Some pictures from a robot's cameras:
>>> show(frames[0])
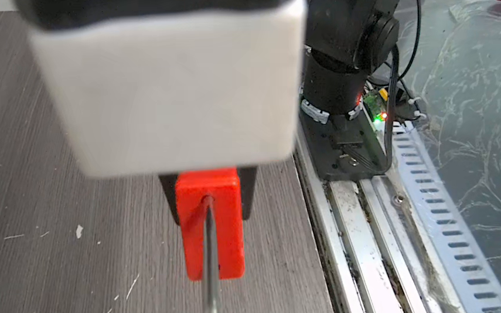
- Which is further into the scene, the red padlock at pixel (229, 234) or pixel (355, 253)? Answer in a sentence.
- I think pixel (355, 253).
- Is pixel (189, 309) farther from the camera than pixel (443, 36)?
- No.
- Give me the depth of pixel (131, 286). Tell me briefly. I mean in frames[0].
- Around 31 cm.
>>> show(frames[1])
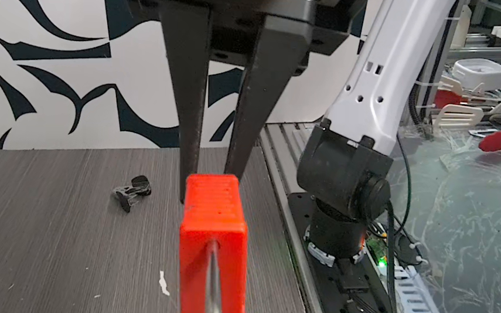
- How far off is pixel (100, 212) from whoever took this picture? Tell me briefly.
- Approximately 52 cm.
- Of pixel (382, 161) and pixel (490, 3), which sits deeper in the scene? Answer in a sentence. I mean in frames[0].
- Pixel (490, 3) is further.
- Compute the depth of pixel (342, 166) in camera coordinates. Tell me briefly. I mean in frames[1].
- Depth: 40 cm.
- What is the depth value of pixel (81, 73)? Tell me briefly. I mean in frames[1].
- Looks like 65 cm.
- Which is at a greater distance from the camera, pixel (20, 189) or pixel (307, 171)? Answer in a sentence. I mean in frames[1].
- That would be pixel (20, 189).
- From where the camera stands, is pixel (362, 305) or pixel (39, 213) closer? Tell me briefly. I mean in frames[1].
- Going with pixel (362, 305).
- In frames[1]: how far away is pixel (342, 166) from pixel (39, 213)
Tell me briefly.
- Looks like 40 cm.
